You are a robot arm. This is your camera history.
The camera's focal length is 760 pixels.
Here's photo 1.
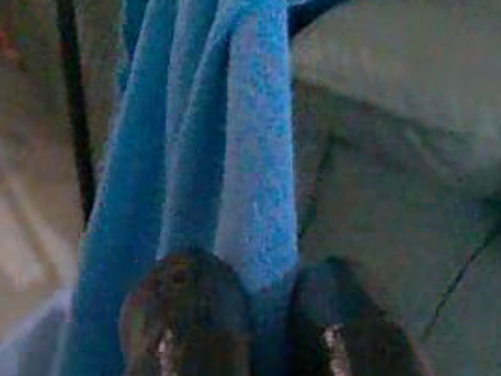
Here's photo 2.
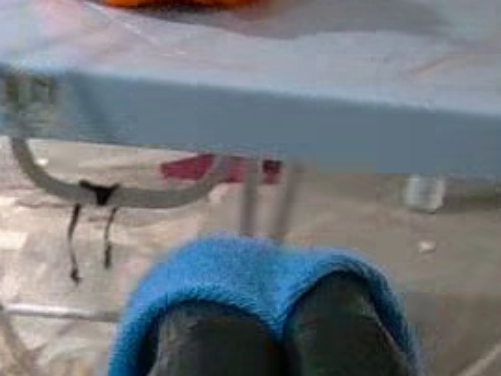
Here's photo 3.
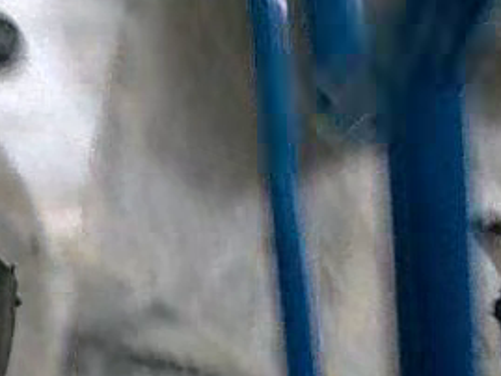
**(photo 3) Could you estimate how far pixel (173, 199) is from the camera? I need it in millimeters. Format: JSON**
{"answer_mm": 804}

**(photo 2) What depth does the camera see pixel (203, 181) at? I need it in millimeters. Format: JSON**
{"answer_mm": 936}

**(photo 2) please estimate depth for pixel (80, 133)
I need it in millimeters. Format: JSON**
{"answer_mm": 403}

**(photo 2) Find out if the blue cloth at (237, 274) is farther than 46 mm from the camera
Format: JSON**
{"answer": true}

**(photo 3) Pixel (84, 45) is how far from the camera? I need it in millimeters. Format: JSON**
{"answer_mm": 803}

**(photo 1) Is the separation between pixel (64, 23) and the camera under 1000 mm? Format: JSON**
{"answer": true}

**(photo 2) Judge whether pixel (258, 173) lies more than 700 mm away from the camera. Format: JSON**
{"answer": true}

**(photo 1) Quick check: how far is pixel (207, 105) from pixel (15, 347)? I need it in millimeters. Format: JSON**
{"answer_mm": 847}

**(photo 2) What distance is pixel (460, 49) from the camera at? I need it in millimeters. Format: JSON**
{"answer_mm": 499}

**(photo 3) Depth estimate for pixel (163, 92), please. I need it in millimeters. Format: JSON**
{"answer_mm": 821}

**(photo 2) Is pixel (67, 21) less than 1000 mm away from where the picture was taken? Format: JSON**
{"answer": true}

